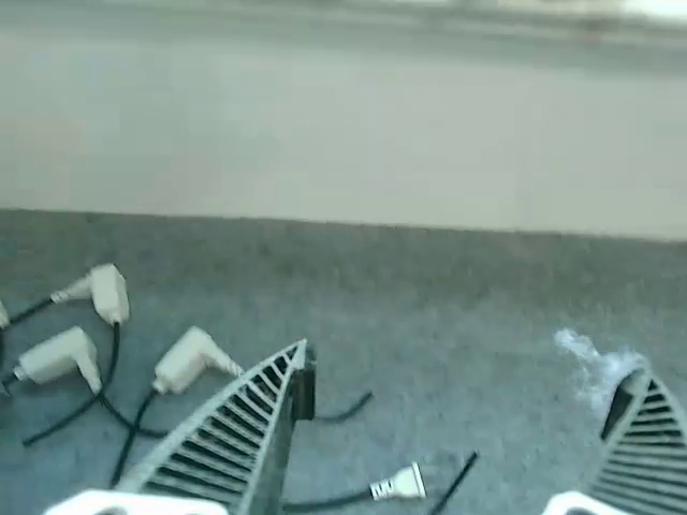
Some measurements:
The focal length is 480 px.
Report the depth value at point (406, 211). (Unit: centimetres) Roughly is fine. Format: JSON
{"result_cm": 51}

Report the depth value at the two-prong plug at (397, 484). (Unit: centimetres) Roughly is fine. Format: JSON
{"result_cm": 36}

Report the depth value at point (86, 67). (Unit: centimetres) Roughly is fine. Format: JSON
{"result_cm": 40}

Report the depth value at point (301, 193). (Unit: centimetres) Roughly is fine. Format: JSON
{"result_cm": 50}

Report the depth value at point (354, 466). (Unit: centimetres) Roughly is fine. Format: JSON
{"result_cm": 37}

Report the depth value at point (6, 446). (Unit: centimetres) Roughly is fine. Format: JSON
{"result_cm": 36}

